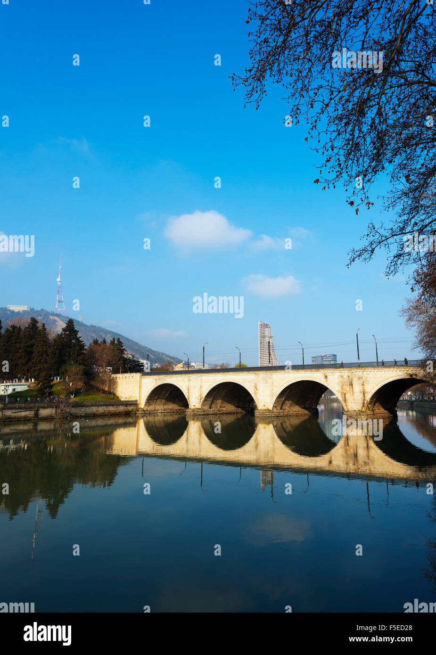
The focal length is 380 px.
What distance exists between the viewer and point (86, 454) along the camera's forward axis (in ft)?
80.8

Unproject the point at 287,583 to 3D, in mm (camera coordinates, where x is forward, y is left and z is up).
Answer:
(7824, -1431, -5290)

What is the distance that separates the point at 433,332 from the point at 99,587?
29399mm

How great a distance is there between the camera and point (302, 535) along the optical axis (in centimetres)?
1044

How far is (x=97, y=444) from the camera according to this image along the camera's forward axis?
29.2 m

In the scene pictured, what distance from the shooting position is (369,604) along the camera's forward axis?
7031 millimetres

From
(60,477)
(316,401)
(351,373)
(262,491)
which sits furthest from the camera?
(316,401)

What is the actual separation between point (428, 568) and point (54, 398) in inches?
1989

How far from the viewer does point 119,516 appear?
12.3 m

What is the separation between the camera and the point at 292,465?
67.6 ft

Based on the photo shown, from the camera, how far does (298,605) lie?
7.01m

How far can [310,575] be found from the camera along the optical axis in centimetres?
815

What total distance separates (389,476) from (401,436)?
53.0ft

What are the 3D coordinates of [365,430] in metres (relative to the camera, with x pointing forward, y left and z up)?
(36.00, -13.97, -9.79)

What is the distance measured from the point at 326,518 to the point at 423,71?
11.6 meters

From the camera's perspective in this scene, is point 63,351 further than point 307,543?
Yes

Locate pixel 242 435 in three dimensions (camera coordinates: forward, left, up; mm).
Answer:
(34719, -2289, -9870)

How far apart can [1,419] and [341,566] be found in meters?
43.1

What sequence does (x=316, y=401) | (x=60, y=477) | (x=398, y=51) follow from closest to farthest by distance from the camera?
(x=398, y=51), (x=60, y=477), (x=316, y=401)

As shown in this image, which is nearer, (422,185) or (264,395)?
(422,185)

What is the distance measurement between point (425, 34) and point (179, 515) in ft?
44.1

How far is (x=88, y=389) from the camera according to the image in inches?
2539
